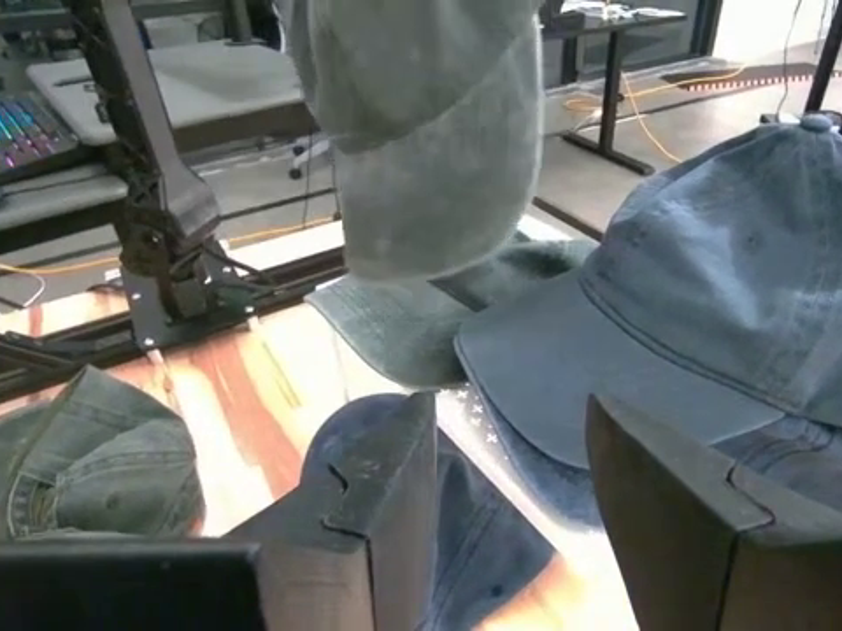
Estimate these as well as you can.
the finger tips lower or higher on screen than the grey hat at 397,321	Lower.
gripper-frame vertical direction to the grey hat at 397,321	Down.
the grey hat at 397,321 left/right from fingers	5.3 centimeters left.
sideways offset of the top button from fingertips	16.3 centimeters right.
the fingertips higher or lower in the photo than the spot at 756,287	Lower.
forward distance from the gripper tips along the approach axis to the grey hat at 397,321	23.5 centimeters.
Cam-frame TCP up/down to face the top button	Up.
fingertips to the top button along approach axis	20.1 centimeters.
